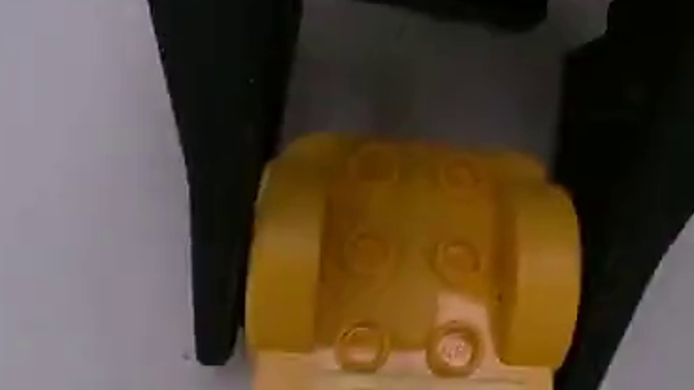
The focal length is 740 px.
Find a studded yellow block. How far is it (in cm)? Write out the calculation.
Location: (415, 279)
Opposite edges: (255, 377), (556, 366)
Apparent span = √((556 - 255)² + (377 - 366)²) = 301 px
True span ≈ 4.7 cm
Distance from the camera = focal length · true span / apparent span = 740 · 4.7 / 301 = 11.6 cm
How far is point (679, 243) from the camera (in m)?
0.165
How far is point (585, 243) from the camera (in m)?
0.131
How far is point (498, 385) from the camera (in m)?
0.113
